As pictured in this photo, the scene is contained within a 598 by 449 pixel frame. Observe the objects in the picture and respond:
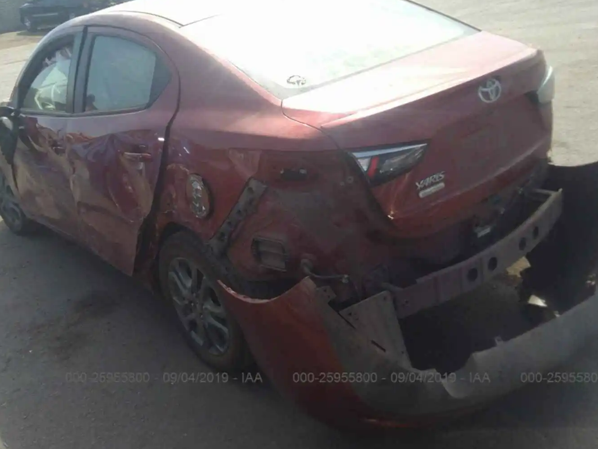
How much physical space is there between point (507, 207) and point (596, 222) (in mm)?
652

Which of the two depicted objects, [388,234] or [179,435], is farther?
[179,435]

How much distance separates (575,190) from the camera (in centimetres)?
350

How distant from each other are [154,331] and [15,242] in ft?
7.53

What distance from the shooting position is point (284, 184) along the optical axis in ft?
8.72

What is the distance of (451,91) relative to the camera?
2.79 meters

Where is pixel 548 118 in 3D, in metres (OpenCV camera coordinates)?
(1.18, -0.50, 3.28)

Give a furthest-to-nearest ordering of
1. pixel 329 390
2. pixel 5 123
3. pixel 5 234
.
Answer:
pixel 5 234
pixel 5 123
pixel 329 390

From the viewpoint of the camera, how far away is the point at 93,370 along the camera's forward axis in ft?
12.5

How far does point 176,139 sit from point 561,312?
81.3 inches

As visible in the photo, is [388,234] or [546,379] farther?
[546,379]

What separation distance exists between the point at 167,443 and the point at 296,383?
89 centimetres

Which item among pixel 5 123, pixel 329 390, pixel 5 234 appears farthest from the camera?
pixel 5 234

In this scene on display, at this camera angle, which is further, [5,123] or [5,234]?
[5,234]

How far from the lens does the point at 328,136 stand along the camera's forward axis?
8.39ft

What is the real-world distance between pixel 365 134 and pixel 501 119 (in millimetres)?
756

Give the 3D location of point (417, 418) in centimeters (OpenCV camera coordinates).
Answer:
(43, 70, 253)

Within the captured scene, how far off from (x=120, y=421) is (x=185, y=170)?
1.28 meters

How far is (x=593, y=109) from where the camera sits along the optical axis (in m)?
6.64

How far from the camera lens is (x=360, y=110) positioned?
266cm

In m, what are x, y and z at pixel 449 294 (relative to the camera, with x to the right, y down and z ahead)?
(0.60, 0.28, 2.76)

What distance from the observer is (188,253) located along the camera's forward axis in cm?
328

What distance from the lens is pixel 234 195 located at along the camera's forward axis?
2.85 meters
